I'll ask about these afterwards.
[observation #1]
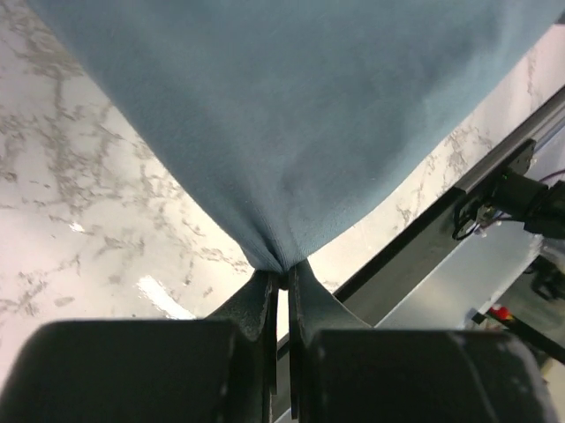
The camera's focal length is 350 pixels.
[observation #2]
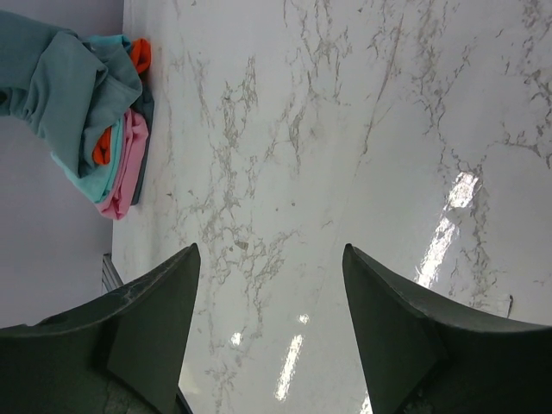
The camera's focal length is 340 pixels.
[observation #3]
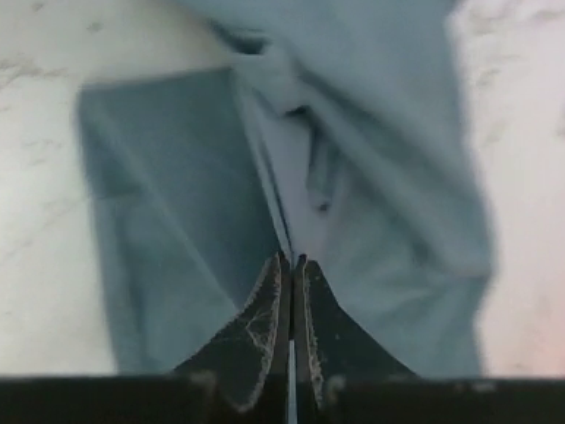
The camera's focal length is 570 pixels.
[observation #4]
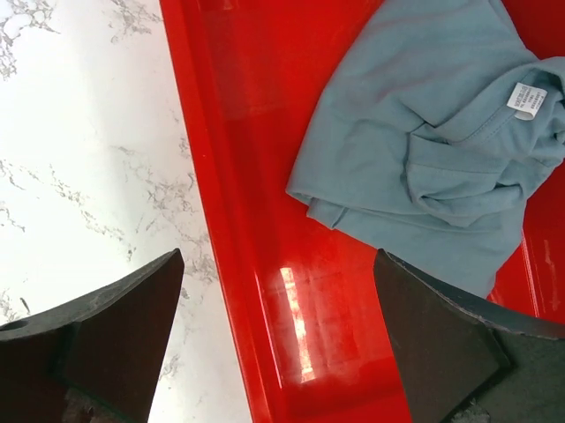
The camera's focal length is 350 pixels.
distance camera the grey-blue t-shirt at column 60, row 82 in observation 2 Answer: 49 centimetres
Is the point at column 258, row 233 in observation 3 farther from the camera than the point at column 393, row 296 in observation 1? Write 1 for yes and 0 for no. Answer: 0
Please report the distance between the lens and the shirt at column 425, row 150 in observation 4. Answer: 27 centimetres
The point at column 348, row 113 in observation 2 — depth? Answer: 24 centimetres
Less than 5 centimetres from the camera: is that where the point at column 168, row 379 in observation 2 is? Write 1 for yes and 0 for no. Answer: 0
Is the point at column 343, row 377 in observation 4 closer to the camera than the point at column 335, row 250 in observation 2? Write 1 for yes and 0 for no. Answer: 0
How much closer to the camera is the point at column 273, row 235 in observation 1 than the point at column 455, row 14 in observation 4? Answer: 14 centimetres
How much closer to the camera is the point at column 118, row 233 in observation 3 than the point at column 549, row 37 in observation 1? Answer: 20 centimetres
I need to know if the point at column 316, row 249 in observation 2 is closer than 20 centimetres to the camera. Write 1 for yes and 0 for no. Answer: 0
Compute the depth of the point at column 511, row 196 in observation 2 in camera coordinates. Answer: 17 centimetres
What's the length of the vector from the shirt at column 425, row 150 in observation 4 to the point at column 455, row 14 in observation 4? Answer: 11 centimetres
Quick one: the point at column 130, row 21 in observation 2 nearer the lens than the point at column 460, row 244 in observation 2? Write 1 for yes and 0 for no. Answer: 0
